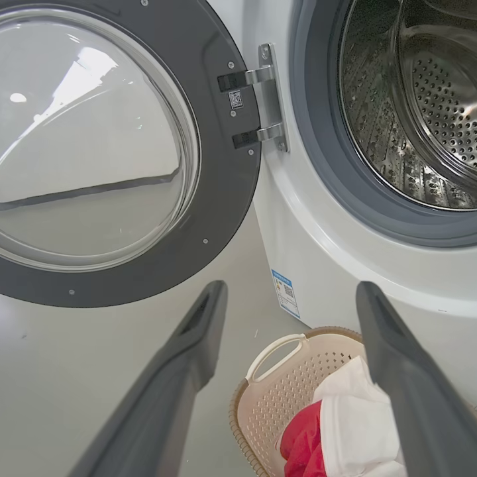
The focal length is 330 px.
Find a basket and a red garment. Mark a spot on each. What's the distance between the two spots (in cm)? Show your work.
Basket: at (273, 395), depth ≈ 50.3 cm
Red garment: at (300, 448), depth ≈ 42.1 cm
Difference across the image ≈ 5.2 cm
Depth difference = 50.3 - 42.1 = 8.2 cm
Straight-line distance = sqrt(difference across the image^2 + depth difference^2) = sqrt(5.2^2 + 8.2^2) = 9.7 cm
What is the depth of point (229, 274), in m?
0.961
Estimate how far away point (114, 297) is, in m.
0.499
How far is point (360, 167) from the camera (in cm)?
48.6
